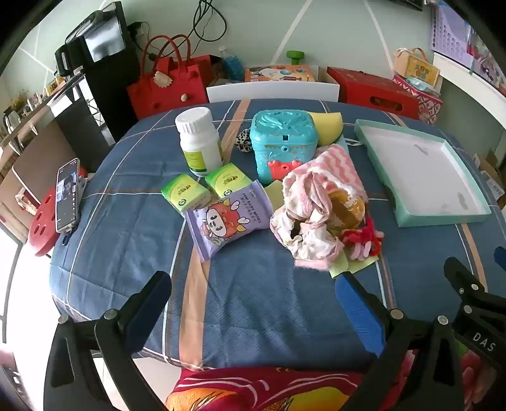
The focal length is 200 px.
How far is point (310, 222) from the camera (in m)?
0.18
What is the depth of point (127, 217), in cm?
26.1
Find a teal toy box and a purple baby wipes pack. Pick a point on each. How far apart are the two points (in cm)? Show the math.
Teal toy box: pixel (283, 136), depth ≈ 20.0 cm
Purple baby wipes pack: pixel (245, 210), depth ≈ 21.8 cm
Gap in the image plane ≈ 9.2 cm
Depth gap = 21.8 - 20.0 = 1.8 cm
Distance = √(gap in the image plane² + depth gap²) = √(9.2² + 1.8²) = 9.4 cm
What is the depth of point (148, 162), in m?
0.33
